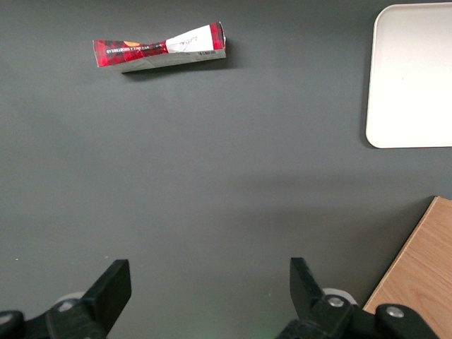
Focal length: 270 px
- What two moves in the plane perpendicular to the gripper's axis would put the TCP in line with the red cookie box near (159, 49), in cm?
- It's 9.7 cm left and 20.3 cm up in the gripper's frame.
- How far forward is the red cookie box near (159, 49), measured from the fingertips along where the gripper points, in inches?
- Something like 12.3 in.
